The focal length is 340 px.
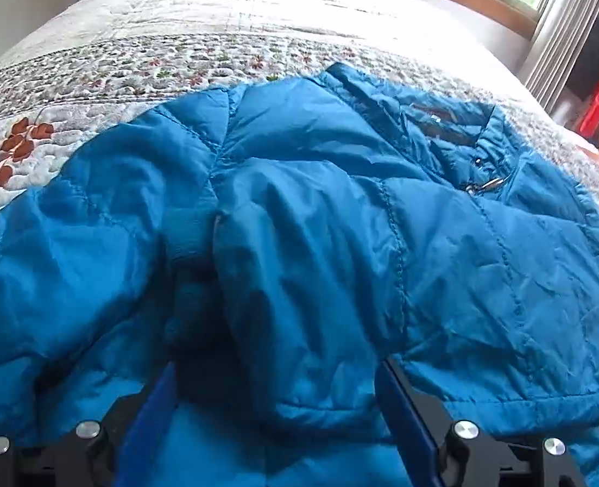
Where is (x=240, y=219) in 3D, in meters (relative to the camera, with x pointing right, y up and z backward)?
(-0.020, 0.008, -0.116)

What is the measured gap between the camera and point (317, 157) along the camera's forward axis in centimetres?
18.8

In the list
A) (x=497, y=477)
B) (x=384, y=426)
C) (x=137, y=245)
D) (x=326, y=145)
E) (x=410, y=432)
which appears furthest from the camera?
(x=326, y=145)

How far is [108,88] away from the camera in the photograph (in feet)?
0.808

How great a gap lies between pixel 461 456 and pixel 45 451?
10.6 centimetres

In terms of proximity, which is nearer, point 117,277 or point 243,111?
point 117,277

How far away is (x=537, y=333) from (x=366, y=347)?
0.095 metres

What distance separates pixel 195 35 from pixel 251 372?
394mm

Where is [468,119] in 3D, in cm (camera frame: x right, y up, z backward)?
(16.0, 12.1, -27.3)

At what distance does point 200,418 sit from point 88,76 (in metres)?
0.332

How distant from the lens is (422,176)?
202mm

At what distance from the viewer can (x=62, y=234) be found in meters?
0.117

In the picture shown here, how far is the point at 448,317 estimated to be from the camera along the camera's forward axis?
13.3 centimetres

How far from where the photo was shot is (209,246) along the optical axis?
0.374 feet

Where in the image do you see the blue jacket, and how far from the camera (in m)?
(331,262), 0.125 m

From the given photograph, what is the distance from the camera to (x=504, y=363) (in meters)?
0.125

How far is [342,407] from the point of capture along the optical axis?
0.104 metres
